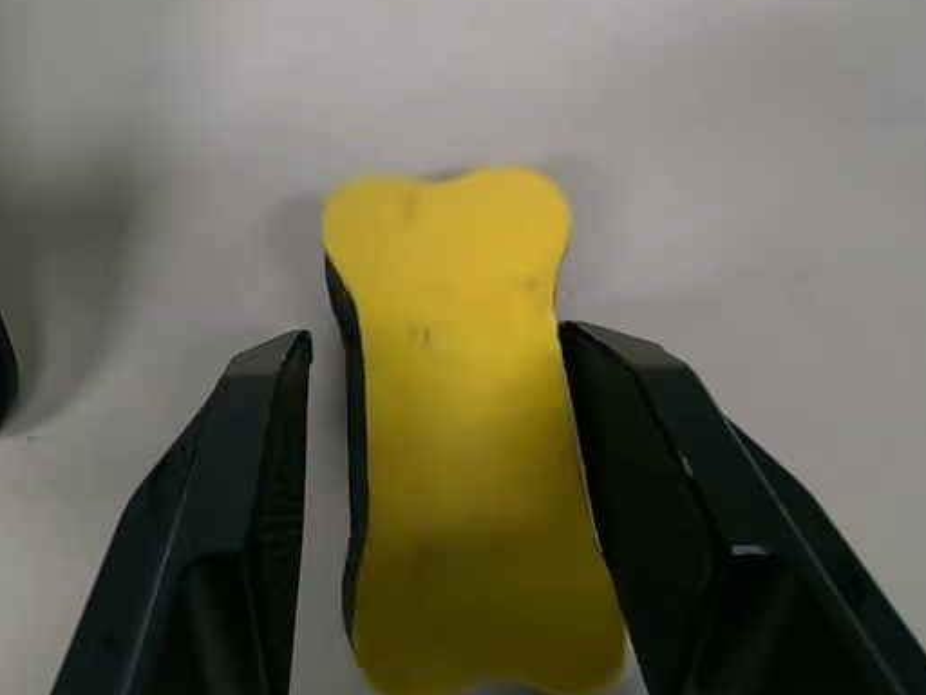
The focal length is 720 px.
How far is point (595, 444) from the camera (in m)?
0.090
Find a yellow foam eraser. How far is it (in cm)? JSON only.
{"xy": [476, 581], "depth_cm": 8.5}
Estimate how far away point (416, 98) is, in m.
0.112
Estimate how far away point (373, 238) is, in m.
0.097
